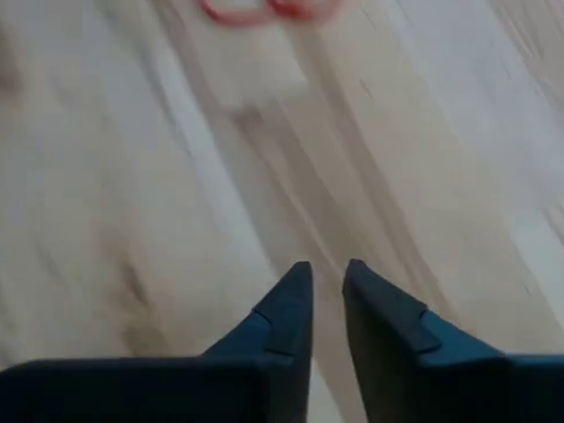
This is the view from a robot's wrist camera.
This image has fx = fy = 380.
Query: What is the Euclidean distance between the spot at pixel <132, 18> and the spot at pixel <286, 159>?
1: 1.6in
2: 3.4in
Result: 2
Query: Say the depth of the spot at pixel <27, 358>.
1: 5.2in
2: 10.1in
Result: 1
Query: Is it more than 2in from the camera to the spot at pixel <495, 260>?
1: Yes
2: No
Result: 1
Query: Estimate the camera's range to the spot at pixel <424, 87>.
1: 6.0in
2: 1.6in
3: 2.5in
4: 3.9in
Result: 1
